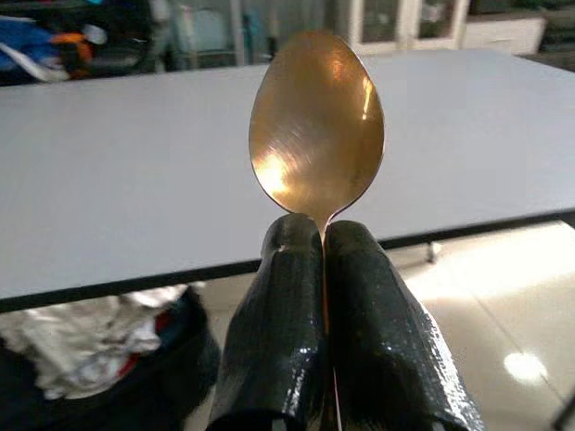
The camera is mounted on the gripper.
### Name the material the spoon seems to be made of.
metal

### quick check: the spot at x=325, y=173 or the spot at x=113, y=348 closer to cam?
The spot at x=325, y=173

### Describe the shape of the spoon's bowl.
oval

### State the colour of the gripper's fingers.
The gripper's fingers are black.

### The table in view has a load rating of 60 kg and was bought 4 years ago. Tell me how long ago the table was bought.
4 years ago

